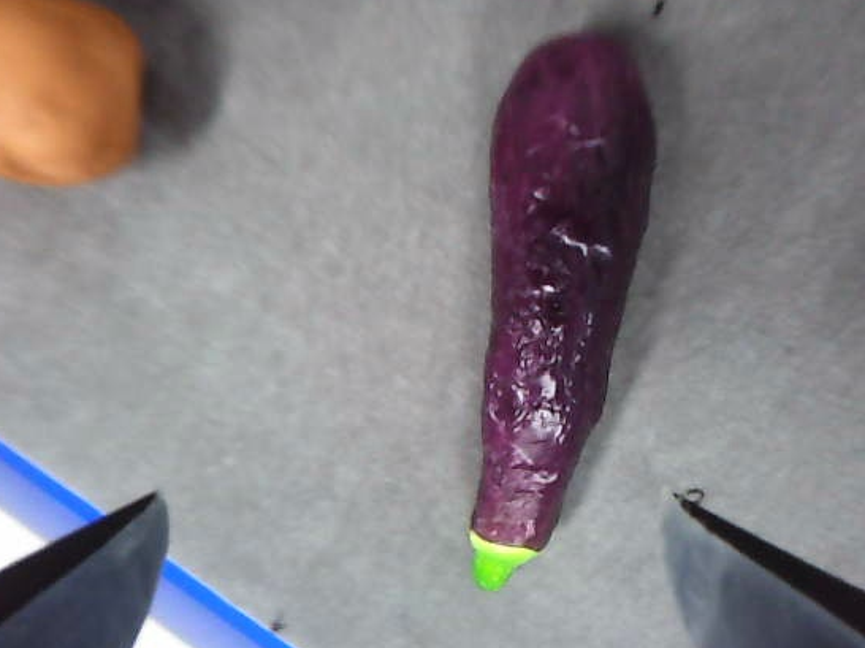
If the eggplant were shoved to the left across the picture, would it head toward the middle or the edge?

The middle

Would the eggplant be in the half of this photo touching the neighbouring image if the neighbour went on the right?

Yes

